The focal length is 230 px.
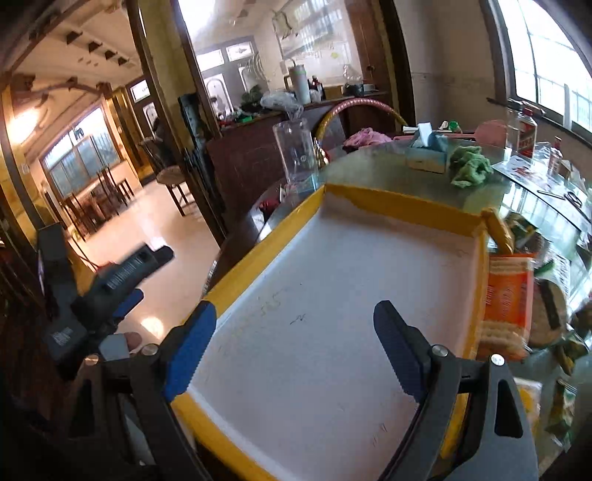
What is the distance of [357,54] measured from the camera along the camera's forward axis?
1069mm

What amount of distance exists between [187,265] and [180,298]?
0.931 ft

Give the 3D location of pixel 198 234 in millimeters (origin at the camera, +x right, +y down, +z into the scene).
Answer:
(-747, -81, 1672)

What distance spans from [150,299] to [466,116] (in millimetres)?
2592

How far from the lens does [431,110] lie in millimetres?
1313

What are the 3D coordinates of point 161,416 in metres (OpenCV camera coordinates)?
(-0.036, 0.047, 0.040)

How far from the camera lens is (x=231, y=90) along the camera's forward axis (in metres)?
1.04

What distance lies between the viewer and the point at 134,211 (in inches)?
97.97

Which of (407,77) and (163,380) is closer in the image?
(163,380)

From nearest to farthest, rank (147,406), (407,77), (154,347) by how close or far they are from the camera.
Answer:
(147,406) < (154,347) < (407,77)

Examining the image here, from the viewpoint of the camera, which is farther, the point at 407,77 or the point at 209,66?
the point at 407,77

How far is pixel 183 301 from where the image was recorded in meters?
1.17

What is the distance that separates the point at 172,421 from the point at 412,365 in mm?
80

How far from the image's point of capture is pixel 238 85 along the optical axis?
104.5cm

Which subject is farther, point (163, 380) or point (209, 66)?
point (209, 66)

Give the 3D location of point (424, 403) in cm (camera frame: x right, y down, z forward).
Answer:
(4.0, 4.8, 4.8)

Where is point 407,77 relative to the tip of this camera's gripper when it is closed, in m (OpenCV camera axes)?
(0.753, -1.141, 0.940)

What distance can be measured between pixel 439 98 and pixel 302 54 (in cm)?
111.1

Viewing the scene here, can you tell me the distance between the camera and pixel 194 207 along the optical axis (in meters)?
2.08

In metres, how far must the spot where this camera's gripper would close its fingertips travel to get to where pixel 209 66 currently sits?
1.32

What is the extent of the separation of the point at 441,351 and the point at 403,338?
1.7 centimetres

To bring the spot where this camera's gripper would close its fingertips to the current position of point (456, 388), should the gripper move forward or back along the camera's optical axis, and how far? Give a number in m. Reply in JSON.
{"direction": "back", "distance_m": 0.082}

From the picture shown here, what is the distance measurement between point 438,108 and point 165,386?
204.2 centimetres

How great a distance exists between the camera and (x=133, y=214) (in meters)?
2.40

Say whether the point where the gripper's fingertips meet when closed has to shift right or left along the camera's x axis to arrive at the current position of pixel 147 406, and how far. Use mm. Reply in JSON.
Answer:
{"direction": "left", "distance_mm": 43}

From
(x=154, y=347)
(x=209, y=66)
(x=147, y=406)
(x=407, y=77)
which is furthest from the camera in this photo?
(x=407, y=77)

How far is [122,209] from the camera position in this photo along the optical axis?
278.6 centimetres
